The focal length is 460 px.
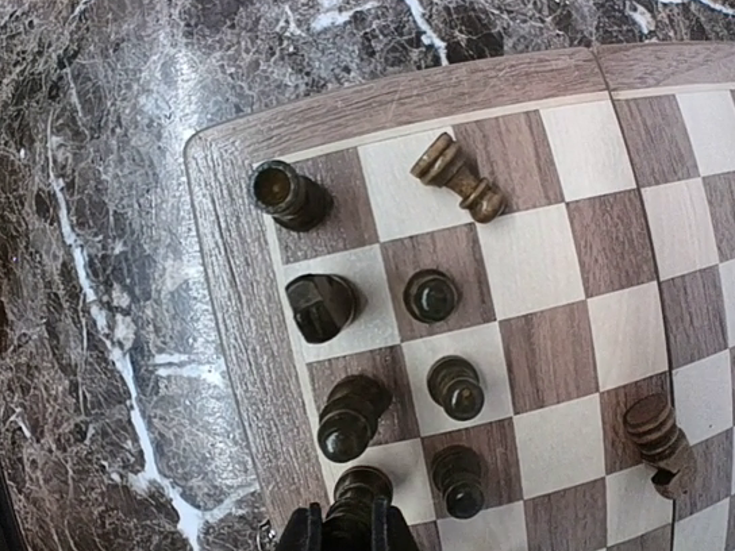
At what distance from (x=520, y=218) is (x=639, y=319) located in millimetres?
52

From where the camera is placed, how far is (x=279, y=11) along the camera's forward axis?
0.165 metres

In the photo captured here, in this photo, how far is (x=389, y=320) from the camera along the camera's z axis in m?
0.138

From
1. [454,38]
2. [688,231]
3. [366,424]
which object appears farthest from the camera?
[454,38]

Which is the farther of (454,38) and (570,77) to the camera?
(454,38)

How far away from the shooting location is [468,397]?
110 mm

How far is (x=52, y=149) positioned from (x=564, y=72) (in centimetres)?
21.0

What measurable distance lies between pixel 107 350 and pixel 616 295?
0.191 meters

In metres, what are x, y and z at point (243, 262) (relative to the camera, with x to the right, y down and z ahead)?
(-0.038, -0.004, 0.140)

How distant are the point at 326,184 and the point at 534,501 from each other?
0.404ft

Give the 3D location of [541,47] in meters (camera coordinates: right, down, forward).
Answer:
(0.069, -0.090, 0.160)

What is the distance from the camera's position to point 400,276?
0.137 m

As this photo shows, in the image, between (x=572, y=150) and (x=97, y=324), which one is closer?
(x=572, y=150)

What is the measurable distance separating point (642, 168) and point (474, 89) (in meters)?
0.062

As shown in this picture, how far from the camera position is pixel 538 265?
13.5cm

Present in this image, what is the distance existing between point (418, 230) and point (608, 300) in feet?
0.214

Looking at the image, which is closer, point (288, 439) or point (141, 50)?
point (288, 439)

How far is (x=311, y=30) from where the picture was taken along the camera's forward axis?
165 mm

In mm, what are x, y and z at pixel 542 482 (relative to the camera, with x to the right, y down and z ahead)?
(58, 67, 134)

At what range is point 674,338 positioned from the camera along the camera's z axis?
132 millimetres

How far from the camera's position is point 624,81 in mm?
133

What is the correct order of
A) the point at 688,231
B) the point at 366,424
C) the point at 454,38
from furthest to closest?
the point at 454,38 > the point at 688,231 > the point at 366,424

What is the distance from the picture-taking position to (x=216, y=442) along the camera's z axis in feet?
0.542
